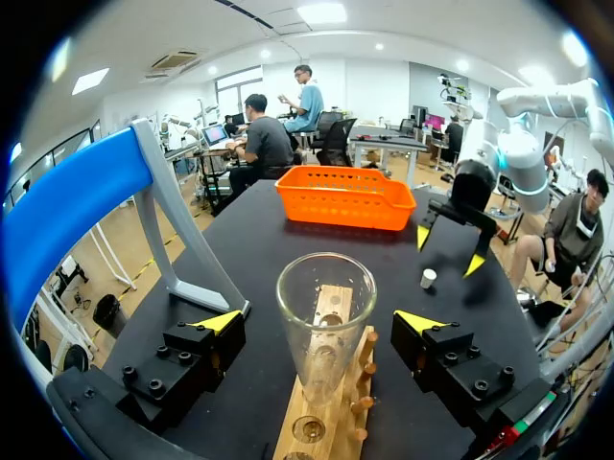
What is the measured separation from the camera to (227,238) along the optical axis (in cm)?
41.2

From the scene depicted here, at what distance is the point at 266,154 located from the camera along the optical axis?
153.3cm

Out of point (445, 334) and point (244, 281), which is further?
point (244, 281)

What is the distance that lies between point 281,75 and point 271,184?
5.204 metres

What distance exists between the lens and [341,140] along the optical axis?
1.359 metres

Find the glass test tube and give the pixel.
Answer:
(324,287)

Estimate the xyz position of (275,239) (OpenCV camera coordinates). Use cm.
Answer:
(-8.3, -0.2, 40.3)

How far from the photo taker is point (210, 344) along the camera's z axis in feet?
0.207

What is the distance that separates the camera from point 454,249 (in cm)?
36.1

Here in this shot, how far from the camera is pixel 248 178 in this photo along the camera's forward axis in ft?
6.005

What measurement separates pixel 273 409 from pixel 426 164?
4.658 meters

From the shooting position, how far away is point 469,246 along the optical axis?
0.367m

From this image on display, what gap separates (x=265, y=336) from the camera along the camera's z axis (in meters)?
0.236

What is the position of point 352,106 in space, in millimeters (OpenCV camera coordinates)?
(855, -3218, 4108)

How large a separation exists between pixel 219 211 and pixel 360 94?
422.5 cm

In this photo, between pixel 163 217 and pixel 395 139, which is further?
pixel 163 217

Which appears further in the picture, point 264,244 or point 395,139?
point 395,139

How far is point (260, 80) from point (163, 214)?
4.513 meters
